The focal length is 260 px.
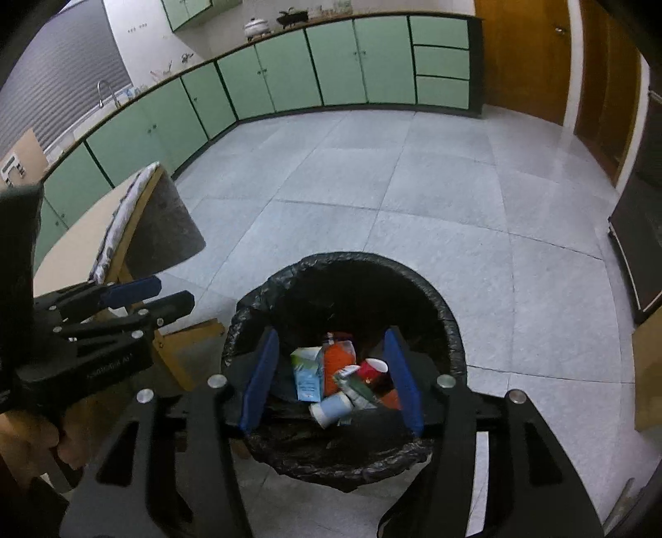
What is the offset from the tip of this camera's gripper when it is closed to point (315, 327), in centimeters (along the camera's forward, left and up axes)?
(34.7, 3.5, -7.2)

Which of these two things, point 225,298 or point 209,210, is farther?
point 209,210

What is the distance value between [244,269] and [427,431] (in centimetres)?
86.1

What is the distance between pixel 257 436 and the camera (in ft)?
0.88

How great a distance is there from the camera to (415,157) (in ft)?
3.51

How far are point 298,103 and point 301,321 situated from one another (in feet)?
6.35

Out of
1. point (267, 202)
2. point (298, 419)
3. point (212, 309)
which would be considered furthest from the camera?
point (267, 202)

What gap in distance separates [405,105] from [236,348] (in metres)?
1.81

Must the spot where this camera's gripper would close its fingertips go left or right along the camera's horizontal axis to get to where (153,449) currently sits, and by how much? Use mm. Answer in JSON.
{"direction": "left", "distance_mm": 53}

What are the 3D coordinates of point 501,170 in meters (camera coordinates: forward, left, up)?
(0.918, -0.774, 0.461)

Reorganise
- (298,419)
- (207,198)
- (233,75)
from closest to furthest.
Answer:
(298,419) → (207,198) → (233,75)

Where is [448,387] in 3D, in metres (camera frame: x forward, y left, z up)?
(0.072, -0.038, -0.039)

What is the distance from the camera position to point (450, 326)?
296 mm

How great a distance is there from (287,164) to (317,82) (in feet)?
2.94

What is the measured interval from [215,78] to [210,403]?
8.305ft

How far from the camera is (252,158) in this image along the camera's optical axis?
1410 millimetres

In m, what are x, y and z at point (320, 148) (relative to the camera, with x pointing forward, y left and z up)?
(1.293, 0.071, 0.671)

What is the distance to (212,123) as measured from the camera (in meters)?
1.77

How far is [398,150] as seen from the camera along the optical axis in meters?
1.14

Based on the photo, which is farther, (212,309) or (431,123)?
(431,123)

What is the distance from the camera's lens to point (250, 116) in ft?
6.38

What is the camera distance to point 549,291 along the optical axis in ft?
1.82

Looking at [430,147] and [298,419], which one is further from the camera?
[430,147]

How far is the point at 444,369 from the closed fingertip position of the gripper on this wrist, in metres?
0.22

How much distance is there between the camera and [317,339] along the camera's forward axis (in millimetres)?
500

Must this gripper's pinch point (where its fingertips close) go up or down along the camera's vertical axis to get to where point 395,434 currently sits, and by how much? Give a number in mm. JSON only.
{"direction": "down", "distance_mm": 177}

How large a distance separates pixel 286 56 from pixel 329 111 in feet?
1.94
